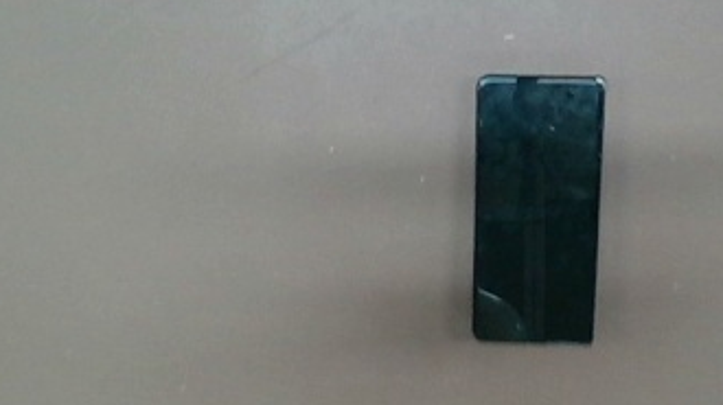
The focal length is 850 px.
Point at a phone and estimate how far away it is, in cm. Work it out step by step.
Pixel: (540, 121)
Edge pixels: (534, 339), (541, 76)
Size in the image = sqrt((541 - 534)^2 + (339 - 76)^2) = 263 px
Physical size: about 15.2 cm
Distance = focal length * physical size / size in the image = 850 * 15.2 / 263 = 49.1 cm
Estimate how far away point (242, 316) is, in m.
0.508
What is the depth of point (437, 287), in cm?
50.2
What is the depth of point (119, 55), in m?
0.479
